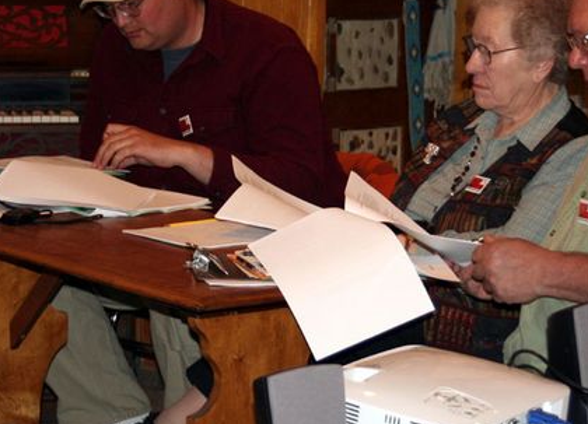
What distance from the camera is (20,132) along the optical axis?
411cm

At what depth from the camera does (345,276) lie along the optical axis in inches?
79.2

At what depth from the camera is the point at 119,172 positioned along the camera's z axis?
120 inches

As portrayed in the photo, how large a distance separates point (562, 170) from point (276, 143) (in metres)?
0.73

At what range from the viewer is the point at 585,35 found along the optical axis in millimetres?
2429

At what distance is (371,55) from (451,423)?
3.45 m

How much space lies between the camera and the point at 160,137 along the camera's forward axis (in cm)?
301

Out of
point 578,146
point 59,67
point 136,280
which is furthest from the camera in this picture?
point 59,67

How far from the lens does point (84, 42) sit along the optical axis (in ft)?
14.1

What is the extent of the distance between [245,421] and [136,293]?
1.00 ft

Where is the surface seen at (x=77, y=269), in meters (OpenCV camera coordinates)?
(-0.37, 0.10, 2.37)

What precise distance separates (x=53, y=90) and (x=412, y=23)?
1.37 meters

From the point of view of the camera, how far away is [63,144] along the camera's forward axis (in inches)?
164

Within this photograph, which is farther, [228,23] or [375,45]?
[375,45]

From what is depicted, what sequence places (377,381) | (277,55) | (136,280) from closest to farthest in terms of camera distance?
(377,381) → (136,280) → (277,55)

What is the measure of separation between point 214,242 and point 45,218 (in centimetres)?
42

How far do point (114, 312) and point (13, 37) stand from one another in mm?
992

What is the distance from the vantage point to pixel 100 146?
10.9ft

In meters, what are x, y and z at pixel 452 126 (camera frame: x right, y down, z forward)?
(0.35, -0.19, 3.04)

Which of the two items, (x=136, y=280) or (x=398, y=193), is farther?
(x=398, y=193)

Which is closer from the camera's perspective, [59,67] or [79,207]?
[79,207]

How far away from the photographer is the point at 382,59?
4.86 metres

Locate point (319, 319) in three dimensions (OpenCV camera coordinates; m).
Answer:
(0.04, 0.15, 1.96)
